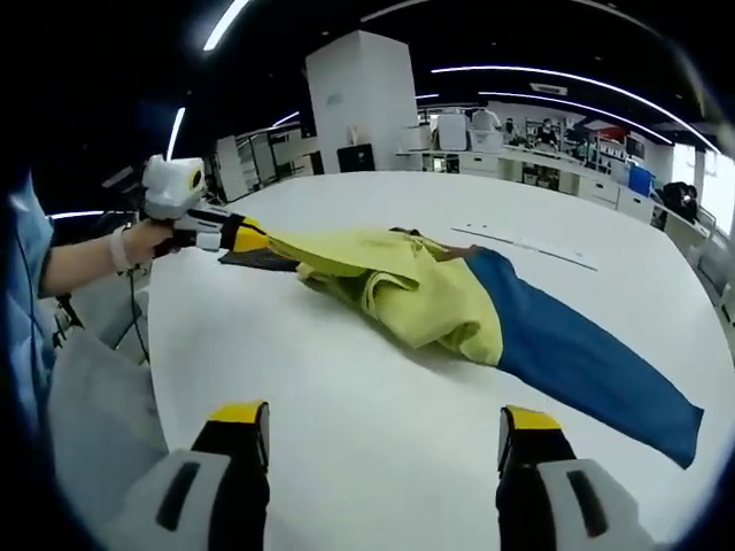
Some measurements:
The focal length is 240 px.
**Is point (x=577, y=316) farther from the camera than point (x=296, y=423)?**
yes

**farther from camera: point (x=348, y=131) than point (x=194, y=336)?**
yes

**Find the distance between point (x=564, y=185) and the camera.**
It's about 309 cm away.

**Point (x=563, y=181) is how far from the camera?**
Depth: 308 cm.

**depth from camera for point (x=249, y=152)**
Depth: 483 cm.

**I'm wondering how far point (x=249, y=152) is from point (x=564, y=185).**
~715 cm

